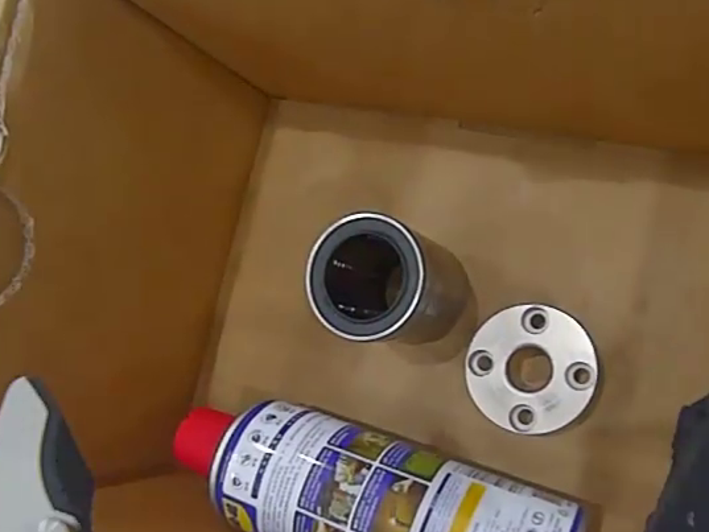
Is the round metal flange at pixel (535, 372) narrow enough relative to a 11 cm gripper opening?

yes

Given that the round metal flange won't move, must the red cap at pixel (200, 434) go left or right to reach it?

right

